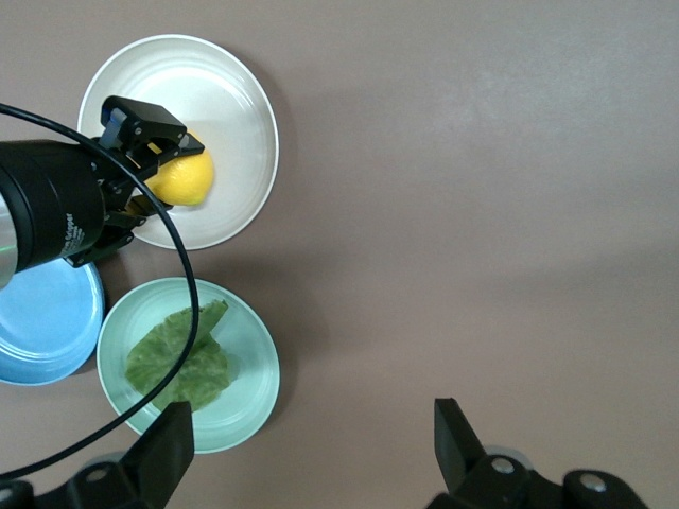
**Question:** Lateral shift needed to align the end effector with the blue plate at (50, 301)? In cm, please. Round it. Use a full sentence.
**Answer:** For the fingers to line up with the blue plate at (50, 301), the hand should shift 31 cm left.

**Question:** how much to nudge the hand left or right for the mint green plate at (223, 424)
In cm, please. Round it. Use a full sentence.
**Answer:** With respect to the gripper tips, the lateral displacement of the mint green plate at (223, 424) is 12 cm left.

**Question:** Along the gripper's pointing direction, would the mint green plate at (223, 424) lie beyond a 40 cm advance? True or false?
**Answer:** False.

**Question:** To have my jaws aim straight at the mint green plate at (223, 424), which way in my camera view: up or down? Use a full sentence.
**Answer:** The gripper, to aim squarely at the mint green plate at (223, 424), must move in the image down.

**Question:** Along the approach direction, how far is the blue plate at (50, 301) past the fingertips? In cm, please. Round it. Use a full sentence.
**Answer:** Only counting the approach direction, the blue plate at (50, 301) is forward of the fingertip plane by 28 cm.

